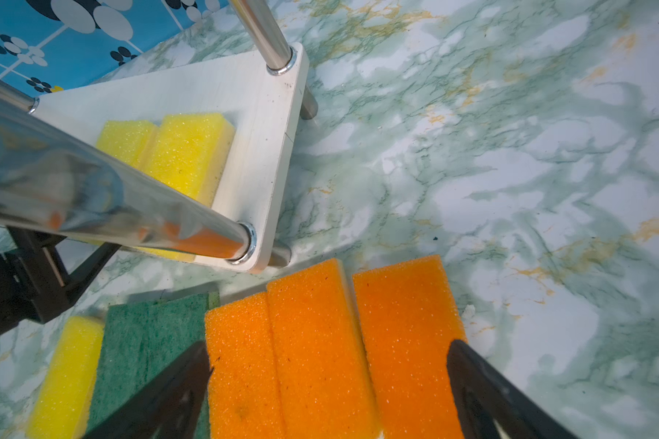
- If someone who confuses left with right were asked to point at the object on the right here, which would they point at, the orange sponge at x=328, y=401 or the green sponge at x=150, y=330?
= the green sponge
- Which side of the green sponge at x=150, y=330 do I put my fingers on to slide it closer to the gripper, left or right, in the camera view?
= left
